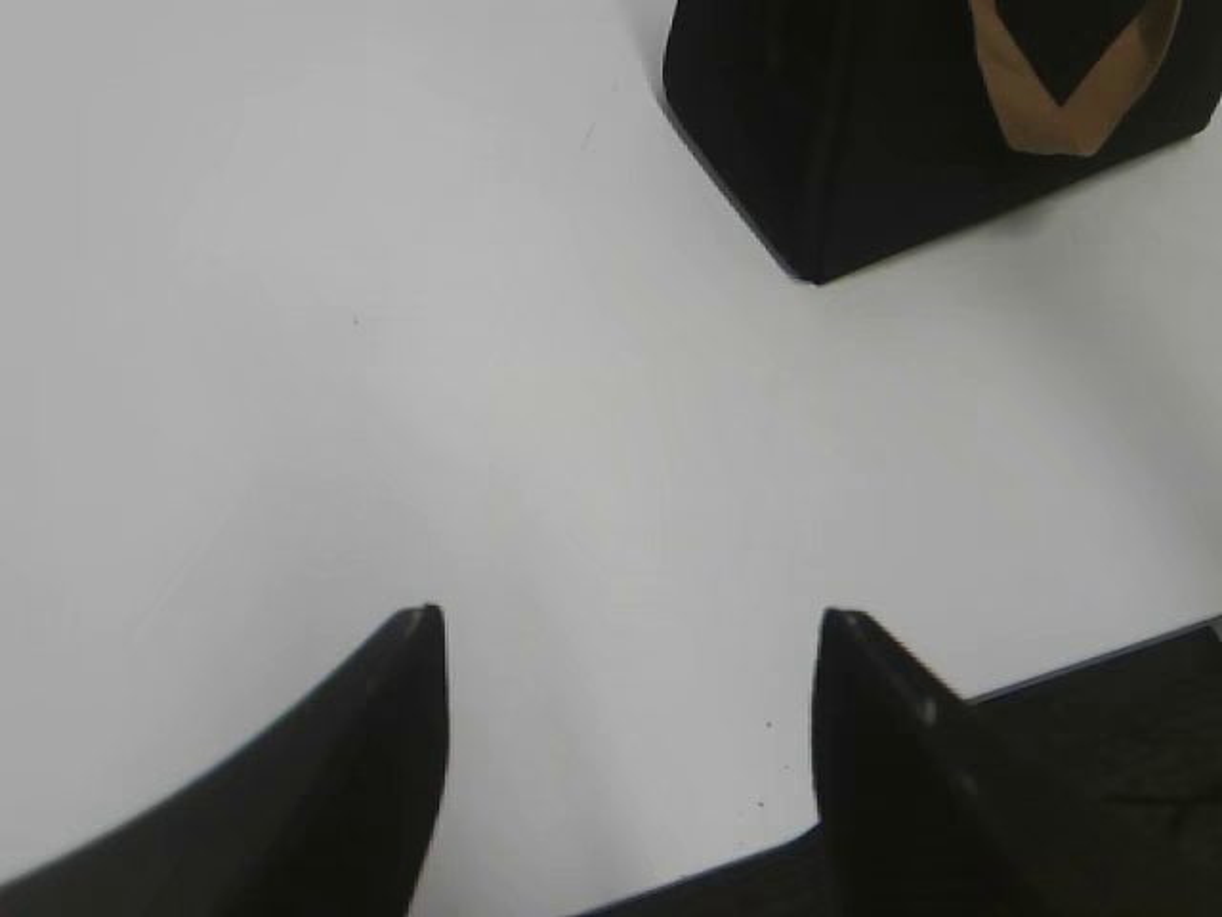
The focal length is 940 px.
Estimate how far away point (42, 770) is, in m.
0.323
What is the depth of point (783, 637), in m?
0.343
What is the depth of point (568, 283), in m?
0.433
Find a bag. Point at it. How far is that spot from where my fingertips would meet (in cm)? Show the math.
Where the fingertips would meet: pixel (632, 704), depth ~ 12.0 cm
Bag: pixel (867, 128), depth ~ 37.1 cm
Ahead = object depth - fingertip depth = 37.1 - 12.0 = 25.1 cm
Right of the fingertips ~ 9.8 cm
Down from the fingertips ~ -15.2 cm
Distance = sqrt(ahead**2 + right**2 + down**2) = sqrt(25.1**2 + 9.8**2 + (-15.2)**2) = 30.9 cm
